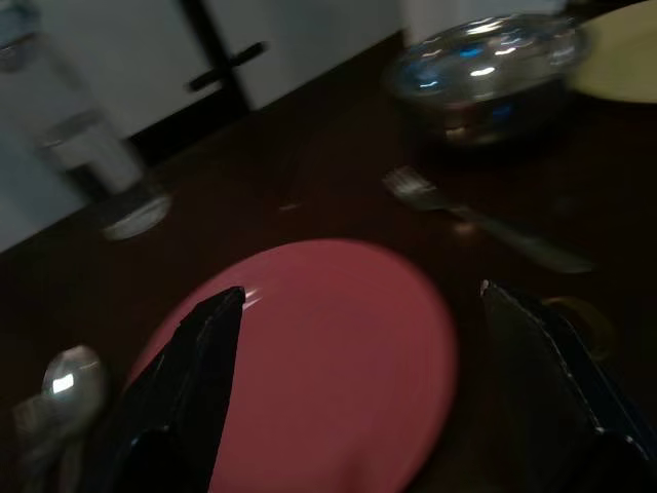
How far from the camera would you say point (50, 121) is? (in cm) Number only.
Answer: 40.9
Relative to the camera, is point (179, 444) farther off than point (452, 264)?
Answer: no
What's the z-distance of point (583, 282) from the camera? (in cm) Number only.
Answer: 25.9
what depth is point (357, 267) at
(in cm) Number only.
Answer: 31.7
